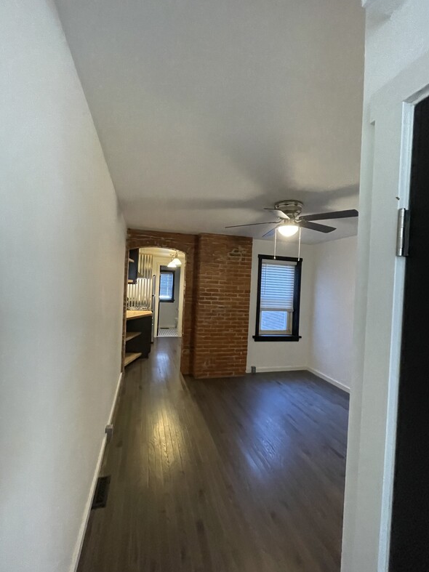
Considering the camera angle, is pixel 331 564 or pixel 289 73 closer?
pixel 289 73

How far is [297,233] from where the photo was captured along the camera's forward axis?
444cm

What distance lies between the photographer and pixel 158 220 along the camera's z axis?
3.88 metres

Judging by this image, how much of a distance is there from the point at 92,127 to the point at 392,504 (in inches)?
78.2

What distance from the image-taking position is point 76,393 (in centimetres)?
138

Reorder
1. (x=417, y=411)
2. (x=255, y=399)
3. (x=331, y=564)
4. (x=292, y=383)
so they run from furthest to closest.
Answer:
(x=292, y=383) > (x=255, y=399) > (x=331, y=564) > (x=417, y=411)

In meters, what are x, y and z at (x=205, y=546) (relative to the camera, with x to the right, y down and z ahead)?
(-0.06, 1.60, 1.58)

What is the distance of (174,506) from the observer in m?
1.87

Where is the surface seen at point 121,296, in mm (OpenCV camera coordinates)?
(-1465, 160, 4069)

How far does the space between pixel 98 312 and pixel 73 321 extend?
2.45 feet

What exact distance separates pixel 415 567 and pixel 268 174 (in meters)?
2.17

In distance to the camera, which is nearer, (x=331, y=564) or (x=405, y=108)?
(x=405, y=108)

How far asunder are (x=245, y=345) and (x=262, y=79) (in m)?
4.32

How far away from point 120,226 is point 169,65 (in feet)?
8.09

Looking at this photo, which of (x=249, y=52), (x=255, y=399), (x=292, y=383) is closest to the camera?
(x=249, y=52)

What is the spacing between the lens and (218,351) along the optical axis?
476 centimetres

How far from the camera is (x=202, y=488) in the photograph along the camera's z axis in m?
2.05

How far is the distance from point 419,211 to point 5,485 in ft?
3.87

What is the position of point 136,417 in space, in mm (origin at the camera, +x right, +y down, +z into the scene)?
(-951, 1598, 3130)

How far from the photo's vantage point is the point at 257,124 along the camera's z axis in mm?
1467

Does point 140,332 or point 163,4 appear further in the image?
point 140,332

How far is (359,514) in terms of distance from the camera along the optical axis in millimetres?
592

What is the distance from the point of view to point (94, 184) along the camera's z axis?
1.62 m
